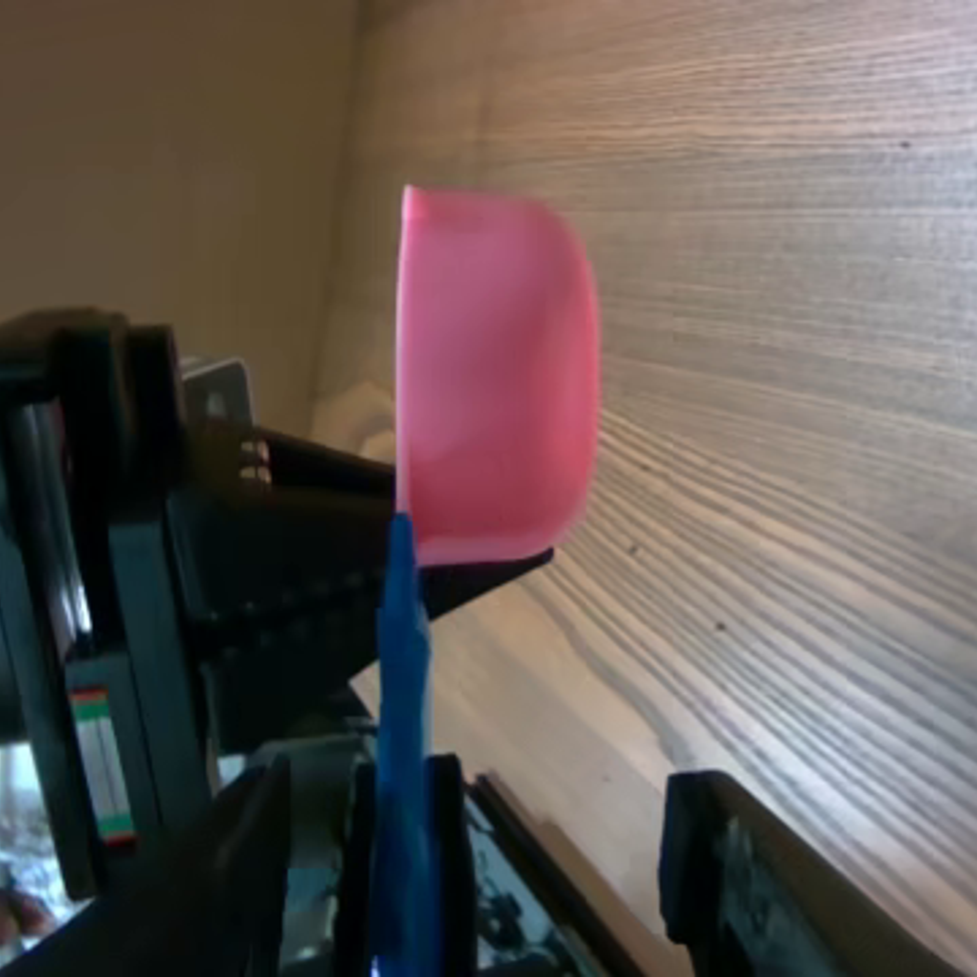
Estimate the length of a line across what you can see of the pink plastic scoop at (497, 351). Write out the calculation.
Actual span ≈ 6.2 cm
Opposite edges: (497, 196), (497, 560)
Apparent span = 560 - 196 = 364 px
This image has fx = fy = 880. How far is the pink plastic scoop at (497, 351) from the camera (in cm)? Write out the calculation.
Distance from the camera = focal length · actual span / apparent span = 880 · 6.2 / 364 = 15.0 cm
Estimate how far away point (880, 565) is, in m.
0.292
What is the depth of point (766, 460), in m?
0.338
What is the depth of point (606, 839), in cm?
41.9
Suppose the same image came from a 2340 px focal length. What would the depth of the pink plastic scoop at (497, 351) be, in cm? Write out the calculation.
Distance from the camera = focal length · actual span / apparent span = 2340 · 6.2 / 364 = 39.9 cm
